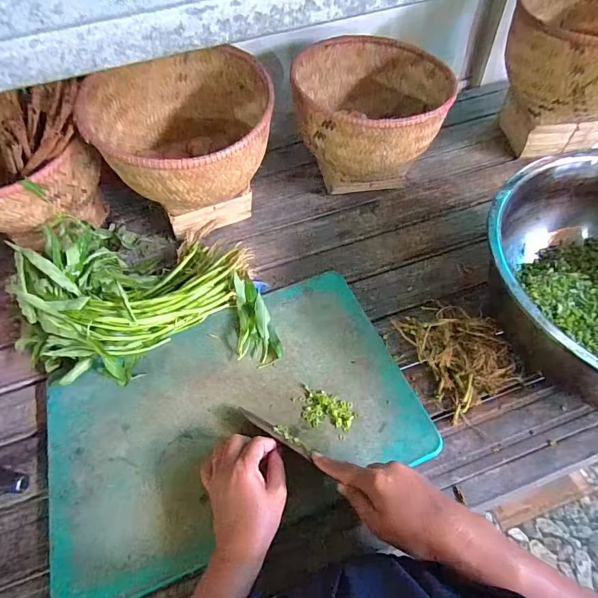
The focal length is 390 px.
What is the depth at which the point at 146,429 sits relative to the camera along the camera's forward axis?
1.599 ft

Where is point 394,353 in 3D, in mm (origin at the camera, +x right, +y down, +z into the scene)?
(134, 77, 542)

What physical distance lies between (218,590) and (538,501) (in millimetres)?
1291

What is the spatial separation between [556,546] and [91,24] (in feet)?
5.23

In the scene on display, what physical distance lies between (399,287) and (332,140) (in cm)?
25.0

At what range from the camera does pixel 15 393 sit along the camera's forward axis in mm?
543

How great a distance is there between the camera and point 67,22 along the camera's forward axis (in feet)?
0.62

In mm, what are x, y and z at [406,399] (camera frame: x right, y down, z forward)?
(136, 127, 490)

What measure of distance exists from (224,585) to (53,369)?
38.1cm

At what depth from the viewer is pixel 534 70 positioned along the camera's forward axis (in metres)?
0.63

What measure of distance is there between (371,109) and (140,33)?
0.68 metres

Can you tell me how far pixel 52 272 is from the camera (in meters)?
0.50

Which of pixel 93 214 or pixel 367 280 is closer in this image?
pixel 367 280

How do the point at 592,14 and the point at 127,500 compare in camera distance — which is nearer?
the point at 127,500

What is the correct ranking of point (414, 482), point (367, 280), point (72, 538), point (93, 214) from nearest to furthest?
point (414, 482) < point (72, 538) < point (367, 280) < point (93, 214)

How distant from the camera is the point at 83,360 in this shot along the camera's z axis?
21.01 inches

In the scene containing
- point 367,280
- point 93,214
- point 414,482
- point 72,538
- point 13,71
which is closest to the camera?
point 13,71

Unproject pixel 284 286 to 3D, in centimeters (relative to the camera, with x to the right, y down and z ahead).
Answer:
(-2.3, -2.0, 61.2)

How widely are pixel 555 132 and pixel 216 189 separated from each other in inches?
24.16

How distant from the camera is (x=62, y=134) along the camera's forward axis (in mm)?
514

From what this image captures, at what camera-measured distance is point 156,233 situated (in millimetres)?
707

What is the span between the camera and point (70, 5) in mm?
185

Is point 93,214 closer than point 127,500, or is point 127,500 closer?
point 127,500
